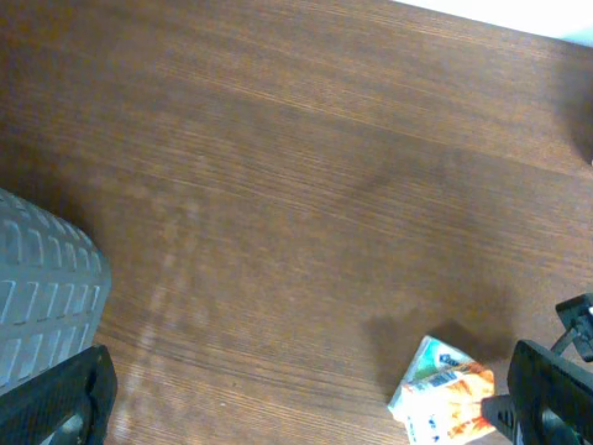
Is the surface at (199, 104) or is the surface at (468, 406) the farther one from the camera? the surface at (199, 104)
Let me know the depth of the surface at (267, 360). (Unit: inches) 14.6 inches
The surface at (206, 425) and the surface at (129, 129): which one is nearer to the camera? the surface at (206, 425)
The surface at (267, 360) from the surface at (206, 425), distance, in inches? 3.1 inches
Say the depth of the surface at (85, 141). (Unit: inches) 16.6 inches
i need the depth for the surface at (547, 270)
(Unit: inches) 14.8 inches
